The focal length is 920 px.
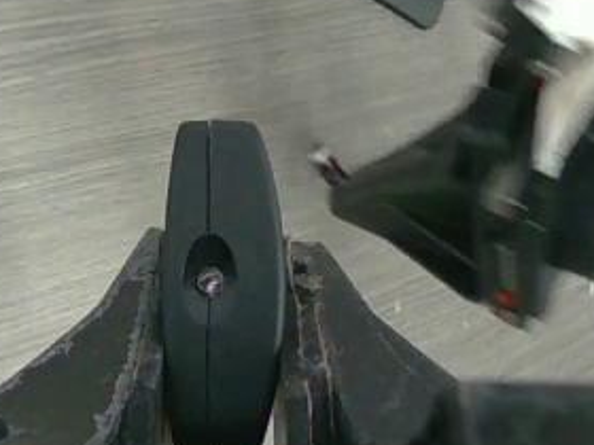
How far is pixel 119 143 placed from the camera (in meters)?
0.361

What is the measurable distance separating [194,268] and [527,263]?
227mm

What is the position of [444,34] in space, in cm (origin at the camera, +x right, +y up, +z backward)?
(7.6, 9.8, -47.4)

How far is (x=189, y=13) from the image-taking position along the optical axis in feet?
1.245

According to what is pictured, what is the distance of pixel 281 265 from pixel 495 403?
0.069 meters

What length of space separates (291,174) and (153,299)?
1.006ft

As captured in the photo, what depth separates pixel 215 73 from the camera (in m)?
0.388

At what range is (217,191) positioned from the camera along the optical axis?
0.349 feet

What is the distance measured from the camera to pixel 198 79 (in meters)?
0.383

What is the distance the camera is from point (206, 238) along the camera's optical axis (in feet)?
0.344

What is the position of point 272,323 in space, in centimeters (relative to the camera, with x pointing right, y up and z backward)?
(-0.3, -1.1, -10.3)

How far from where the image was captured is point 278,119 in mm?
409

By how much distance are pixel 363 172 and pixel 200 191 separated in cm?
28.1

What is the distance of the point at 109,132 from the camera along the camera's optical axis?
0.358 meters

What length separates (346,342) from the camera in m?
0.097

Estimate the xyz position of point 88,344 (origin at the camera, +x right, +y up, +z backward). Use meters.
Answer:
(-0.022, -0.012, -0.096)
